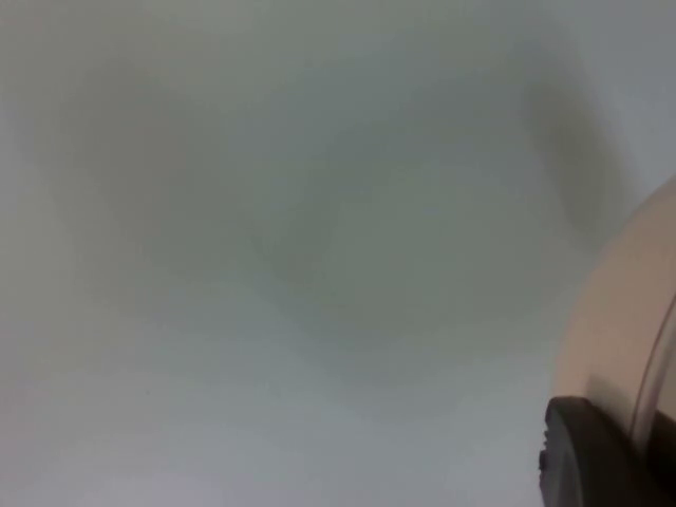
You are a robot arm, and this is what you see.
**Question:** Distance of point x=220, y=310 from the lens, in centimeters?
**Answer:** 27.3 centimetres

**Question:** Distance of point x=188, y=238 from the lens, in centimeters?
**Answer:** 27.0 centimetres

**Question:** Distance of point x=507, y=408 from the lens, in centimeters?
**Answer:** 28.0 centimetres

**Question:** Distance of point x=455, y=298 from the lens, in centimeters?
**Answer:** 27.6 centimetres

**Question:** Distance of point x=247, y=37 from the lens, in centimeters?
**Answer:** 26.5 centimetres

**Question:** Distance of point x=343, y=331 from the lens, in centimeters?
**Answer:** 27.6 centimetres

**Question:** Say the depth of point x=437, y=211. I need it in centimeters.
**Answer:** 27.3 centimetres

